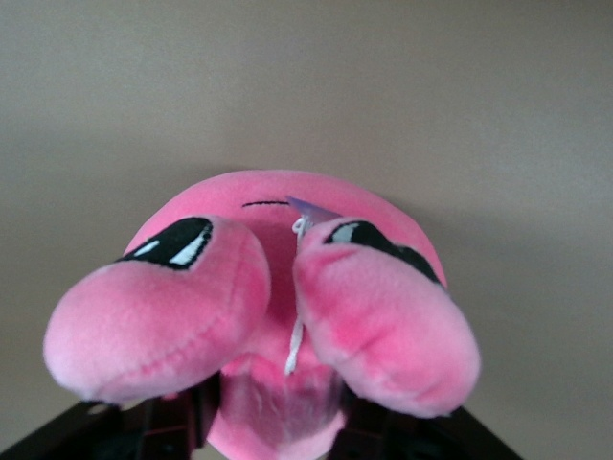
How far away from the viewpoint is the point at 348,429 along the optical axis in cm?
9.4

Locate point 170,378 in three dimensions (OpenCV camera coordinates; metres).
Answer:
(-0.029, 0.031, 0.077)

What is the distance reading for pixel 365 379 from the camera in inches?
3.02

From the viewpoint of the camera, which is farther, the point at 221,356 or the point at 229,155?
the point at 229,155

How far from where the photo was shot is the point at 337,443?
3.51 inches

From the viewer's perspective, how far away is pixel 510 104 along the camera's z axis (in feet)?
0.800

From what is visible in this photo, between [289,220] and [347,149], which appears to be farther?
[347,149]

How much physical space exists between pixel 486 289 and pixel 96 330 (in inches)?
10.35

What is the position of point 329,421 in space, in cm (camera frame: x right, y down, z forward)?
(0.7, 6.8, 13.3)

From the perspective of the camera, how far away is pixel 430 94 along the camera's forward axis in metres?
0.244

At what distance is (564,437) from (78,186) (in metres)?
0.420

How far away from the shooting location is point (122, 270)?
0.270ft

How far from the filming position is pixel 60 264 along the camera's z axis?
0.275 m

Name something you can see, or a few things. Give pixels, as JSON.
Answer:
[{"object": "toy", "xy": [287, 288]}]

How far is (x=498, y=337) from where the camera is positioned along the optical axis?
0.913 ft

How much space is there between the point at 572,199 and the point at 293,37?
0.220m

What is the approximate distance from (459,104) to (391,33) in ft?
0.212

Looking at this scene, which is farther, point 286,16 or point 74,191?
point 74,191
